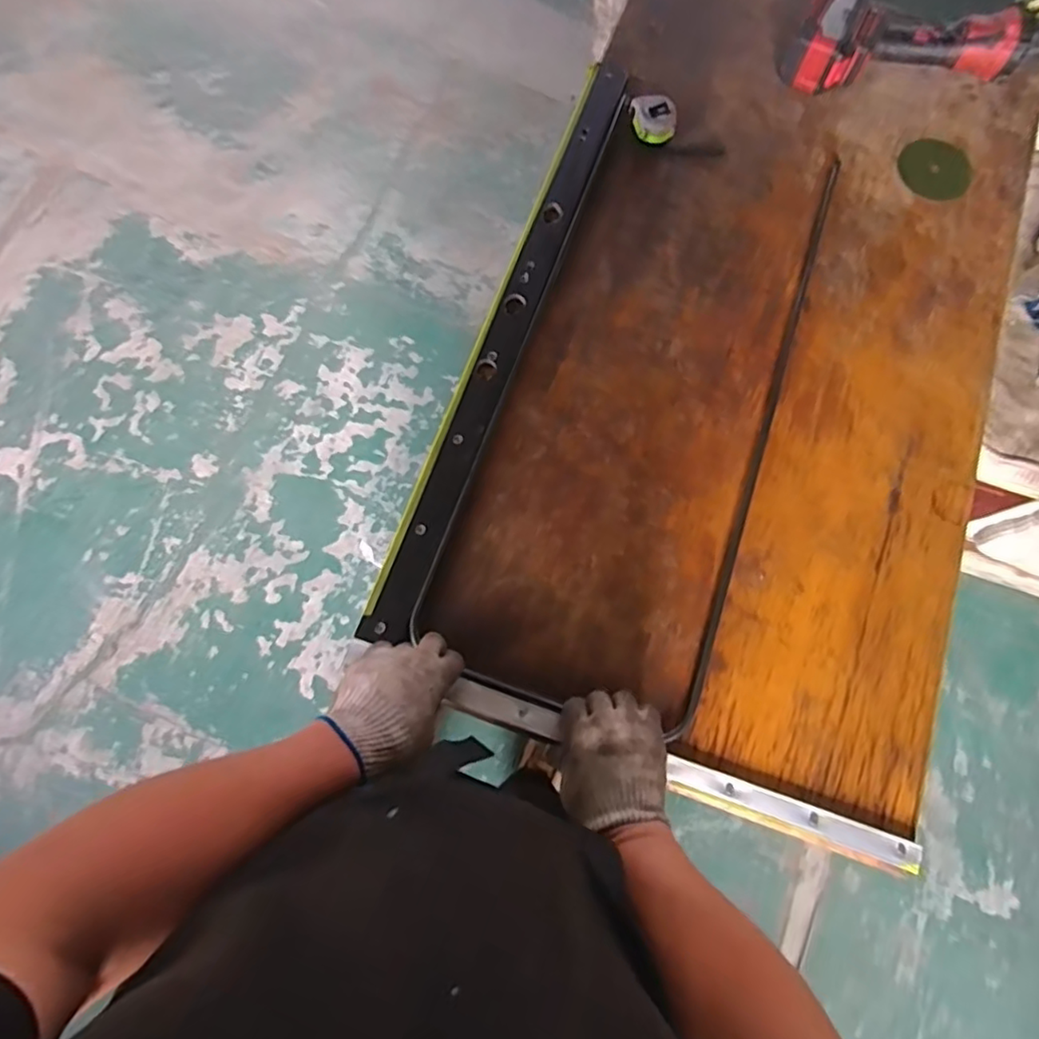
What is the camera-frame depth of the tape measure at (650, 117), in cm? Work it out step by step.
Edges: (653, 94), (653, 146)
Physical size across the line of sight ~ 7.3 cm
Size in the image = 146 - 94 = 52 px
Focal length ~ 600 px
Depth = focal length * physical size / size in the image = 600 * 7.3 / 52 = 84.2 cm
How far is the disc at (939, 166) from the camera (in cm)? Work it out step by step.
Edges: (897, 170), (972, 170)
Physical size across the line of sight ~ 10.7 cm
Size in the image = 972 - 897 = 75 px
Depth = focal length * physical size / size in the image = 600 * 10.7 / 75 = 85.6 cm
